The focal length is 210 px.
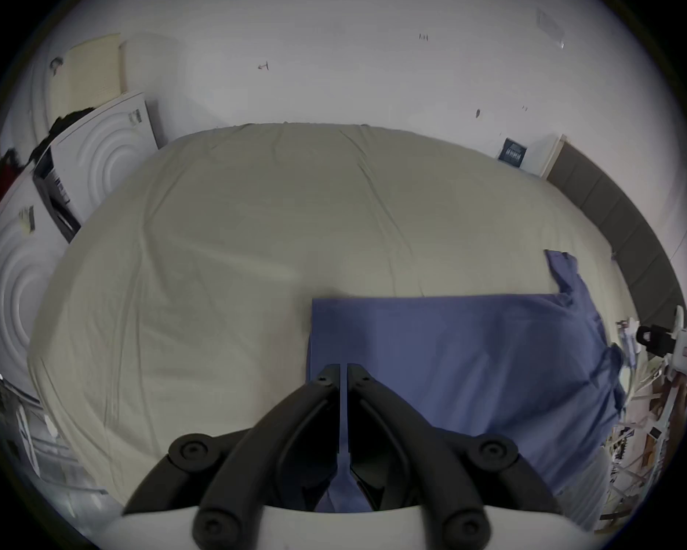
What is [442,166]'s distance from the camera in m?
0.487

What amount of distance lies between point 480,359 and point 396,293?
0.416ft

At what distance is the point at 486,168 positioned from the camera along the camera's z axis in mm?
568

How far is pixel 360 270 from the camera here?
248mm

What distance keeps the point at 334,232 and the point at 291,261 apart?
7.5cm

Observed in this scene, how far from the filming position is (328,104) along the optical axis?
0.704 metres

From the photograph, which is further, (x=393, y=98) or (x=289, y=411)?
(x=393, y=98)

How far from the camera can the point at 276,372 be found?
174 millimetres

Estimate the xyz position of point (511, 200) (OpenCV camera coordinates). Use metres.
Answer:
(0.475, -0.209, 0.440)

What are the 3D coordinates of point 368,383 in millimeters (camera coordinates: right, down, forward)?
(11, 49, 86)

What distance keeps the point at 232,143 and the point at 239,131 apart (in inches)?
6.14

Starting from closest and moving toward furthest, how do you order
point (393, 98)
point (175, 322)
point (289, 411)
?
1. point (289, 411)
2. point (175, 322)
3. point (393, 98)

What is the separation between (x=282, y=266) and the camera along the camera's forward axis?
24.3 centimetres

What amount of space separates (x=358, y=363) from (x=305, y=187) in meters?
0.301

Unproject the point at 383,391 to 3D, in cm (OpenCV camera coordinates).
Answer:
(1.7, 4.9, 7.9)

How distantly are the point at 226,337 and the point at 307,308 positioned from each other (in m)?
0.091

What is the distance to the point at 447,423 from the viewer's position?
0.151m

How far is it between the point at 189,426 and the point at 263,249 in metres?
0.225

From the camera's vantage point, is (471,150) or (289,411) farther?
(471,150)

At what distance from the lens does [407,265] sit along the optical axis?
259 millimetres

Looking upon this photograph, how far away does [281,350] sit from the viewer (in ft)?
0.613

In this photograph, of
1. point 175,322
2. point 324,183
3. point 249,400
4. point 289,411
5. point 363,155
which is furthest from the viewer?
point 363,155

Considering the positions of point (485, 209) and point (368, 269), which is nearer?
point (368, 269)
